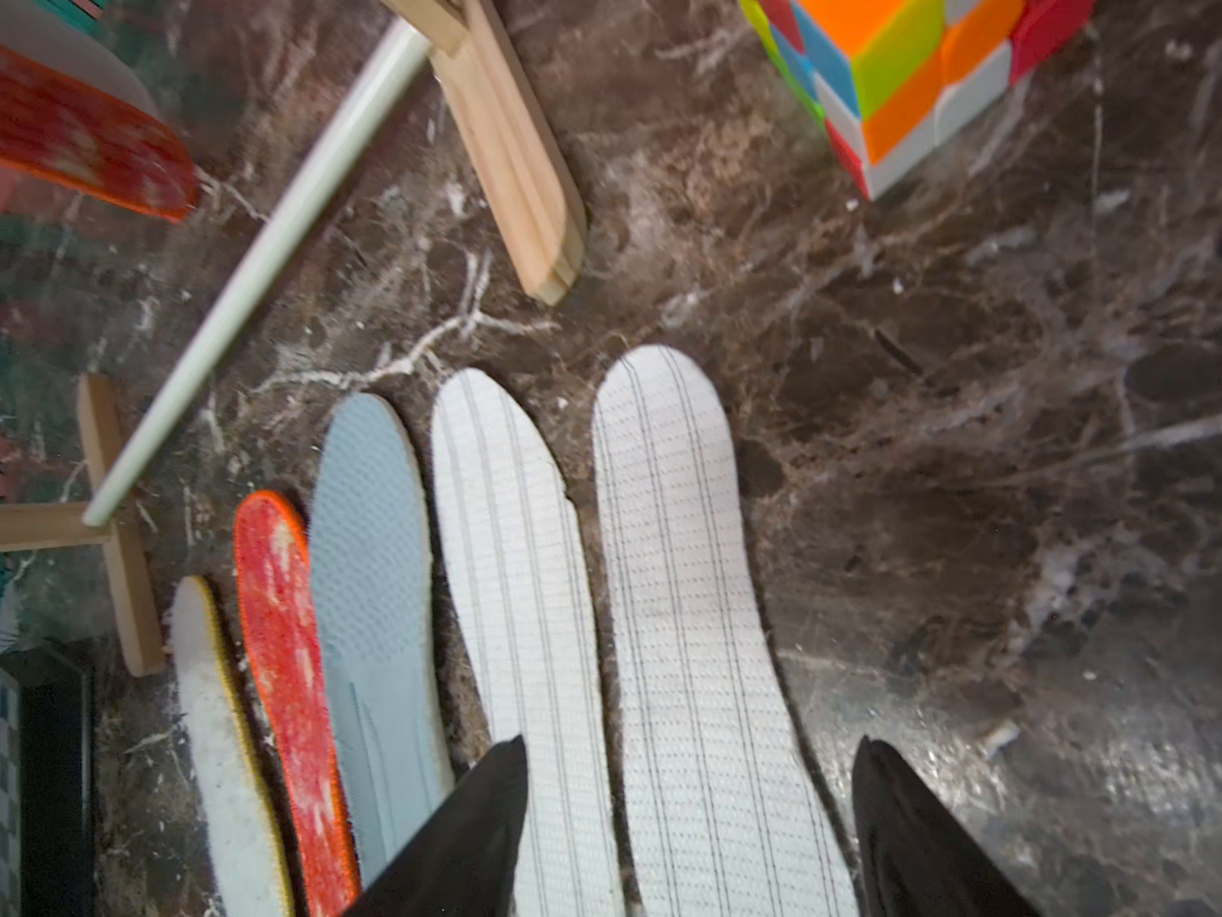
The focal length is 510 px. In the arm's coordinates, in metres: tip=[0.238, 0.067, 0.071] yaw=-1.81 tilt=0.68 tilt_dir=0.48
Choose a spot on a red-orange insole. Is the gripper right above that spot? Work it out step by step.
Red-orange insole: at (271, 549)
Spot straight below the gripper: (789, 661)
Gap right in the image ≈ -0.279 m
Gap up in the image ≈ 0.015 m
Image right, in the arm's axes = (cos(yaw), sin(yaw)) = (cos(-1.81), sin(-1.81)) = (-0.237, -0.972)
Image up, in the arm's axes = (-sin(yaw), cos(yaw)) = (0.972, -0.237)
Move = gap right × image right + gap up × image up = -0.279 × (-0.237, -0.972) + 0.015 × (0.972, -0.237) = (0.081, 0.268) m
New position = tip + move = (0.238, 0.067) + (0.081, 0.268) = (0.319, 0.335) m
Distance to move = √(0.081² + 0.268²) = 0.280 m
Lined up (within 0.02 m)? 0.280 ≥ 0.02, so no
